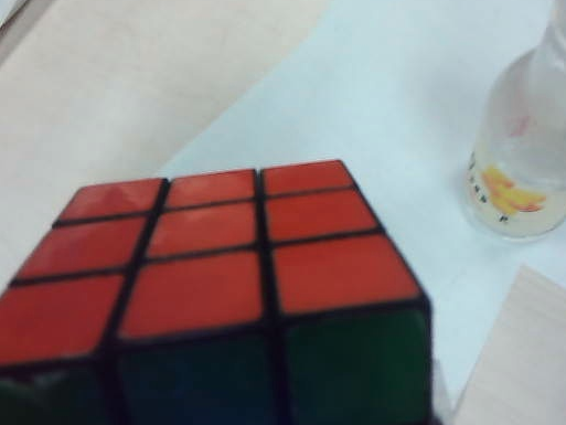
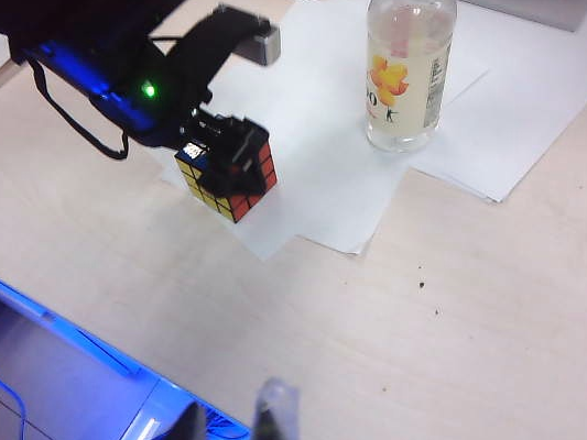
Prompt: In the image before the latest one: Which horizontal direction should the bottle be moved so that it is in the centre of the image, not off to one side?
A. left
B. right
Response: A

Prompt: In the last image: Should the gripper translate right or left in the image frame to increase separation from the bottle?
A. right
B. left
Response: B

